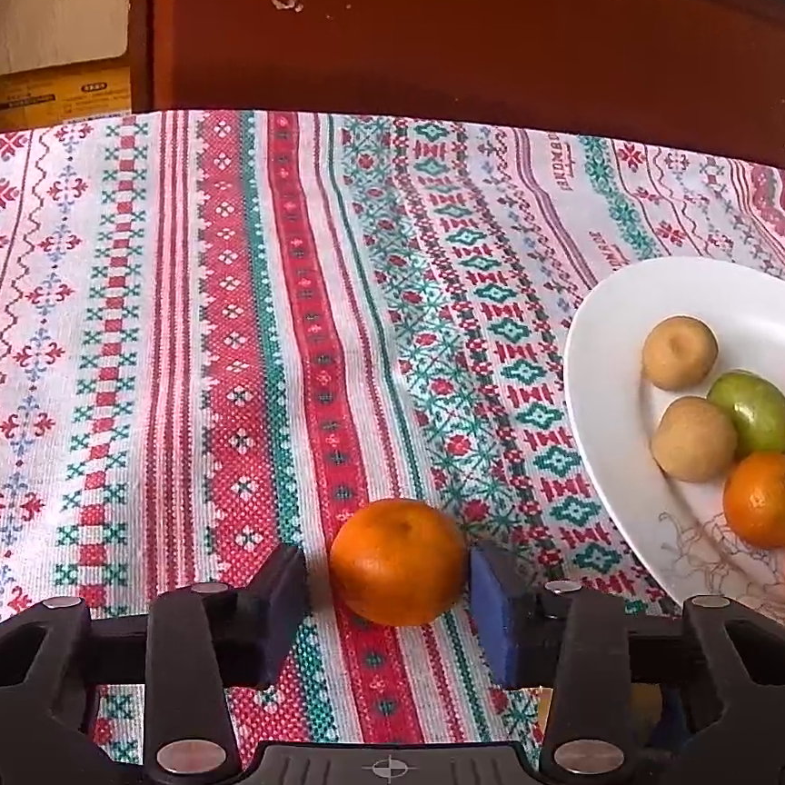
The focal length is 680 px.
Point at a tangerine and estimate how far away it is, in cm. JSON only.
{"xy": [398, 557], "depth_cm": 15.2}
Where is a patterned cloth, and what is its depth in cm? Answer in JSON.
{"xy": [105, 361], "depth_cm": 20.5}
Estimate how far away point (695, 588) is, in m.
0.168
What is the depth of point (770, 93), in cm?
33.4
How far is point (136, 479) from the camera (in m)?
0.172
